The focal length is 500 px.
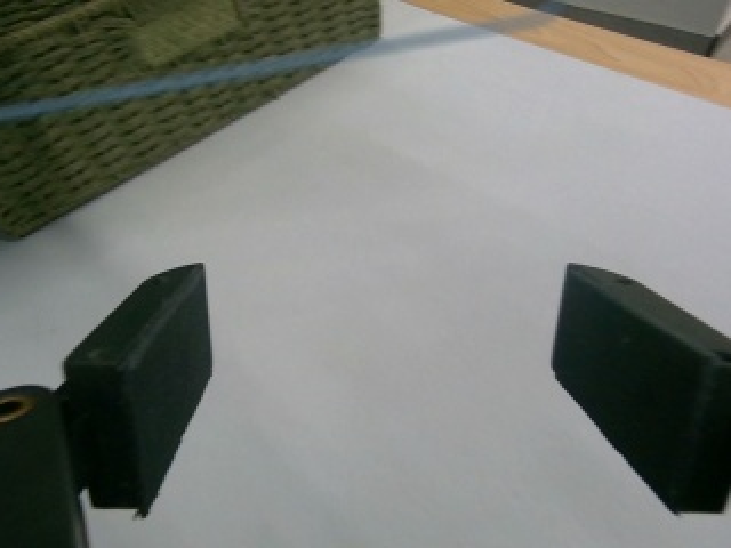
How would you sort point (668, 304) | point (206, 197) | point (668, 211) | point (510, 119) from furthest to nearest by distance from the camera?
point (510, 119)
point (206, 197)
point (668, 211)
point (668, 304)

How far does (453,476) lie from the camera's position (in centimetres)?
23.1

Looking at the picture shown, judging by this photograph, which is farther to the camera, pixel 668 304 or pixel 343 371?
pixel 343 371

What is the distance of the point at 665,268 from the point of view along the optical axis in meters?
0.295

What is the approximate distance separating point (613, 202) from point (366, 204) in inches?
6.32

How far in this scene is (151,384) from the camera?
72mm

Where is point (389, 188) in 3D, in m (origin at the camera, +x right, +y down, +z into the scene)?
(0.016, -0.061, 0.354)

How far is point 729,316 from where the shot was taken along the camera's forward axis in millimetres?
273

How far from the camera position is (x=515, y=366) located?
26.3 cm

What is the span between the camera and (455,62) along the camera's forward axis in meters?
0.449

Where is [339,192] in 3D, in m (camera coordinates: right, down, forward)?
(-0.019, -0.058, 0.356)

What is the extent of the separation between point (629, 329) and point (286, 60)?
410 millimetres

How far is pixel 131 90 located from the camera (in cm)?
35.0

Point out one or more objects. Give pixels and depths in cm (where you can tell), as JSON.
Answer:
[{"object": "basket", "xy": [117, 92], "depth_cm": 34.4}, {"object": "blue wire", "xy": [195, 76]}]

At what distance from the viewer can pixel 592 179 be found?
0.345 metres

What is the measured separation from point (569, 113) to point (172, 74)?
1.000 feet

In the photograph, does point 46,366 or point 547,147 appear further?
point 547,147

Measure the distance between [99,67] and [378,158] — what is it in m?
0.205
